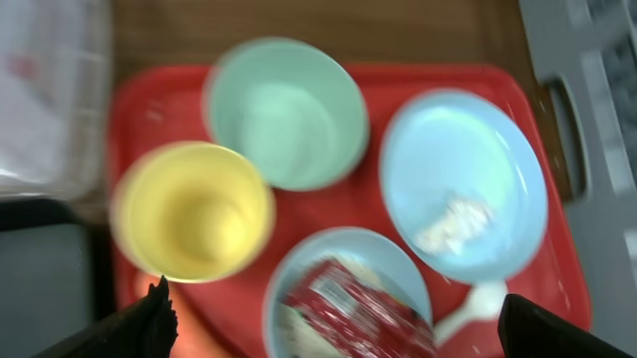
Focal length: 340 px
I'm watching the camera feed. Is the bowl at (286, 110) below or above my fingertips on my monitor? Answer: In the frame, the bowl at (286, 110) is above the fingertips.
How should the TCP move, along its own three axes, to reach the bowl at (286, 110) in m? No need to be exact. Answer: 0.04 m left, 0.00 m up and 0.23 m forward, relative to the hand.
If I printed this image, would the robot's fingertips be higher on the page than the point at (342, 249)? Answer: No.
